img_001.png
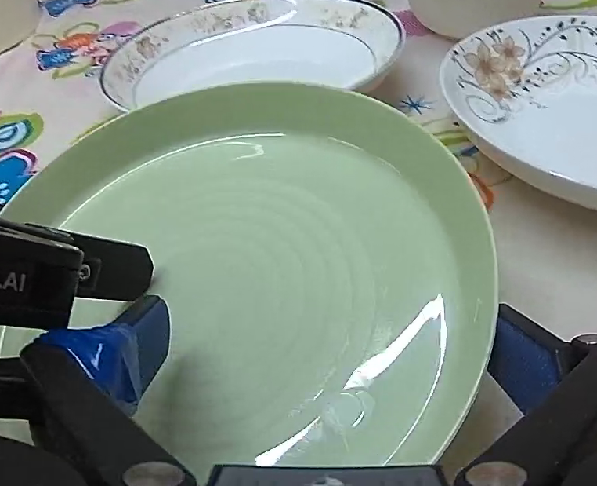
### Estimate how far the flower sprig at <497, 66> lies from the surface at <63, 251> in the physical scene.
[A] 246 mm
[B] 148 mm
A

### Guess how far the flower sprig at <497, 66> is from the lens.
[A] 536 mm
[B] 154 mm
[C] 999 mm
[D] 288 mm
D

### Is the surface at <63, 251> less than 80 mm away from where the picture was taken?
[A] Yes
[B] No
B

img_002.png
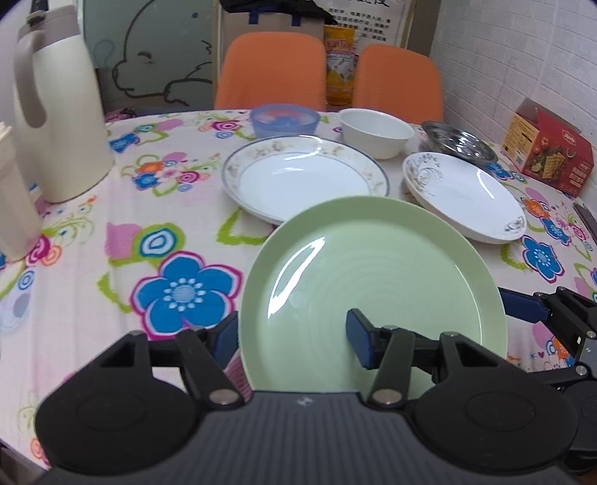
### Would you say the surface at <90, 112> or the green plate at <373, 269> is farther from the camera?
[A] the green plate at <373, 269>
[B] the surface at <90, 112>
B

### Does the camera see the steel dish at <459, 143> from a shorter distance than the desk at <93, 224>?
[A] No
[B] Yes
A

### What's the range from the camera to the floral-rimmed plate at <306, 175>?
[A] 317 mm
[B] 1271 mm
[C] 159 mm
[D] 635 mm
A

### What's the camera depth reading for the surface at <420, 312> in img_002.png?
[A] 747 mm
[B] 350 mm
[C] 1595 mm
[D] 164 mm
D

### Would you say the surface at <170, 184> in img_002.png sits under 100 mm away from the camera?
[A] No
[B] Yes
A

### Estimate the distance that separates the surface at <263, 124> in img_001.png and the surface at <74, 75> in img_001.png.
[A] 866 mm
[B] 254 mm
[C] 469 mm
B

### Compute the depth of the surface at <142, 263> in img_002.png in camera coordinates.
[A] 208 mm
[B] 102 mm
A

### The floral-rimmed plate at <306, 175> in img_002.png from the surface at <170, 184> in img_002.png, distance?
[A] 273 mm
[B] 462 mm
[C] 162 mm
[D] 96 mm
C

